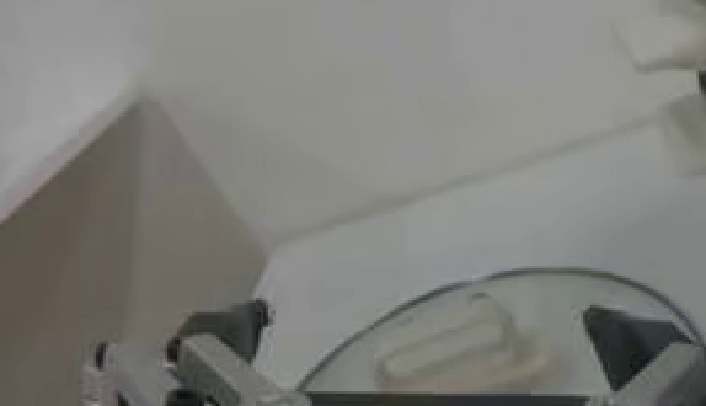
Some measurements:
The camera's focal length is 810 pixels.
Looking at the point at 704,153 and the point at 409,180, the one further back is the point at 409,180.
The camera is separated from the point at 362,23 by 74.3 centimetres.
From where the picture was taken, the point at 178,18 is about 76.7 centimetres away.
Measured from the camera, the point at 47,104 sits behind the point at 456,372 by 36.4 centimetres.
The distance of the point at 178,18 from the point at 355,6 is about 17.1 centimetres.
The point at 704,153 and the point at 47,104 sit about 65.2 centimetres from each other.
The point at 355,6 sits 73.7 centimetres from the camera.
